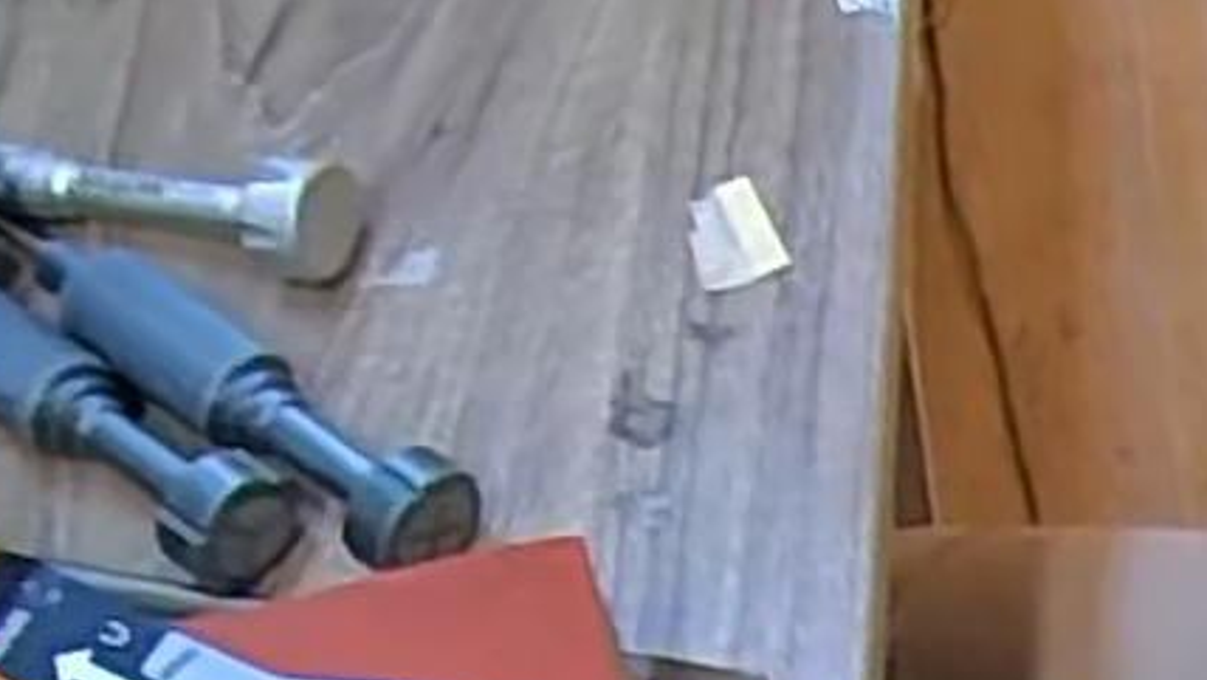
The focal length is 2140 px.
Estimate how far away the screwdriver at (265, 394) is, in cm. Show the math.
Opposite edges: (36, 249), (476, 542)
Real span parallel to the image plane ~ 7.5 cm
Apparent span = sqrt((476 - 36)**2 + (542 - 249)**2) = 529 px
Depth = focal length * real span / apparent span = 2140 * 7.5 / 529 = 30.3 cm
